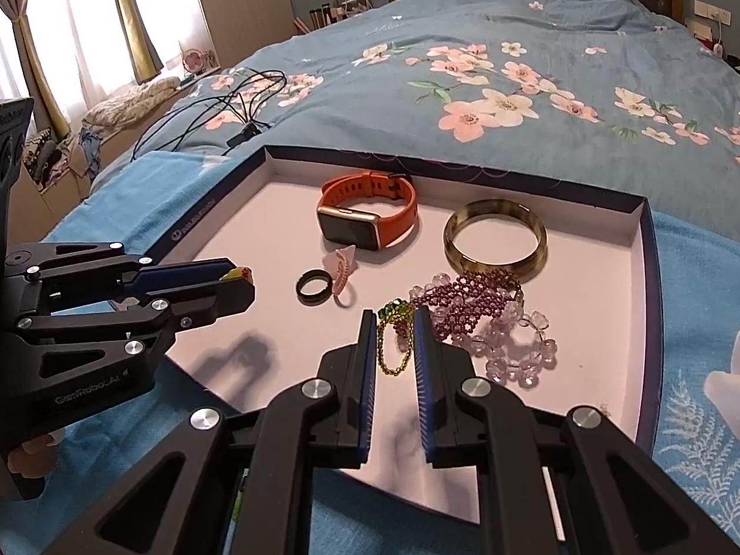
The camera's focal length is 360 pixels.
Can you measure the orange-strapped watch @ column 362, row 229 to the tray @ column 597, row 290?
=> 0.140 m
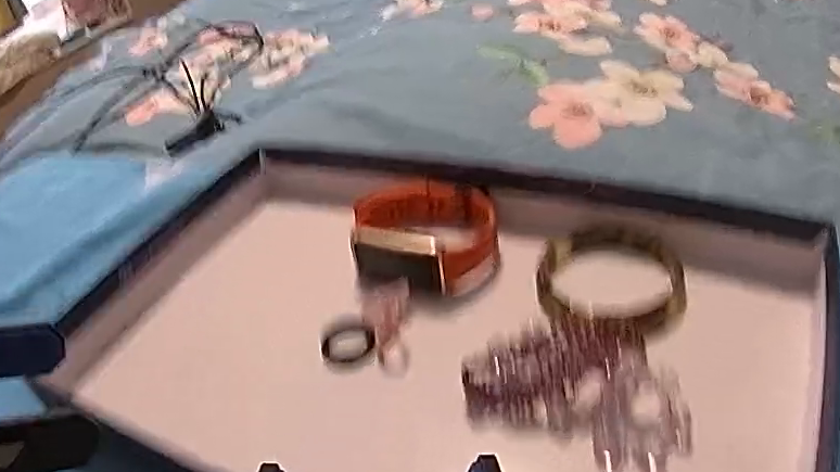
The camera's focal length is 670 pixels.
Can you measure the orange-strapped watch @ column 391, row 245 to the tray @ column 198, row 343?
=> 0.097 m
